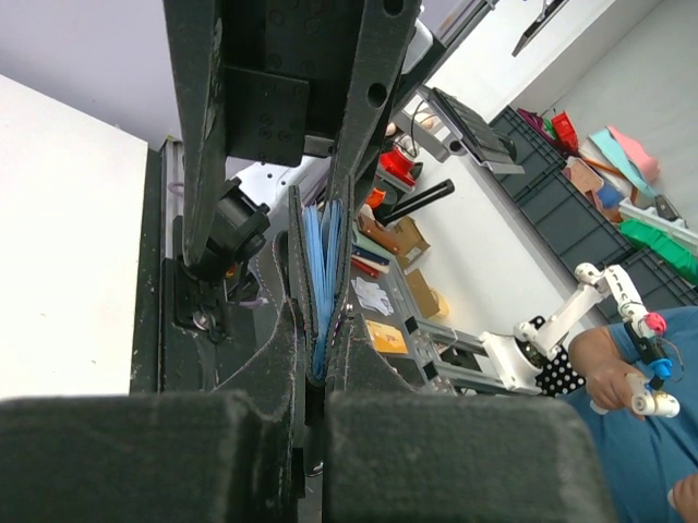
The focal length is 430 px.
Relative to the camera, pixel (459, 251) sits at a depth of 9 ft.
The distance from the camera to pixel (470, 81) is 9 ft.
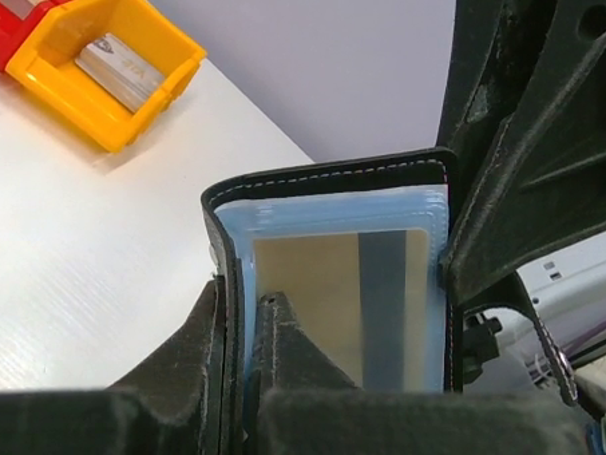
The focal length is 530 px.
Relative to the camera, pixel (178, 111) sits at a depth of 2 ft.
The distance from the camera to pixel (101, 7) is 2 ft.
